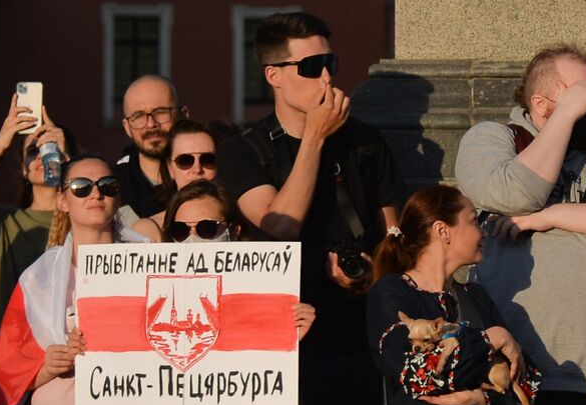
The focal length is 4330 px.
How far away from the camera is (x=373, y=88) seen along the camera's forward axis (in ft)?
56.4

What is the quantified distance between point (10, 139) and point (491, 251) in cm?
312

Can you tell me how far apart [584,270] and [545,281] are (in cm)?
13

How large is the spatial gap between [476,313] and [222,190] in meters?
1.11

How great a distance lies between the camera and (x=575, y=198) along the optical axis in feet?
47.0

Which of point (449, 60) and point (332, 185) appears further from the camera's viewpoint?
point (449, 60)

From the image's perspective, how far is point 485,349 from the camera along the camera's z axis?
12.6 meters

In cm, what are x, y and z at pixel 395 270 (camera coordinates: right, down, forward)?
(31, 21, 1325)

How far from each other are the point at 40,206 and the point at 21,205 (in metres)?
0.28

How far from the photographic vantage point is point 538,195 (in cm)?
1386

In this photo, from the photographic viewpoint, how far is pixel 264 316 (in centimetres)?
1312

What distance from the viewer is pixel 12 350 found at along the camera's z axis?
14.3 m

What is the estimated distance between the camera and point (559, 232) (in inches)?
556

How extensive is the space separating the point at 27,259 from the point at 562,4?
2.51 metres

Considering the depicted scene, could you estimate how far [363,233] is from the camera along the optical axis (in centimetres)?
1438

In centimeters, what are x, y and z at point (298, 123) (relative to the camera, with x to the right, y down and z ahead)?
(2, -27, 1464)

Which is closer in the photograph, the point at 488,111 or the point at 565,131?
the point at 565,131

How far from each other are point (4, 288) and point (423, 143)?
1712 mm

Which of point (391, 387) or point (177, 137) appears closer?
point (391, 387)

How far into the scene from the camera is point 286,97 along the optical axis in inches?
573

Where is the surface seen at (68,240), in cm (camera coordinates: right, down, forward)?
(-75, 13, 1460)
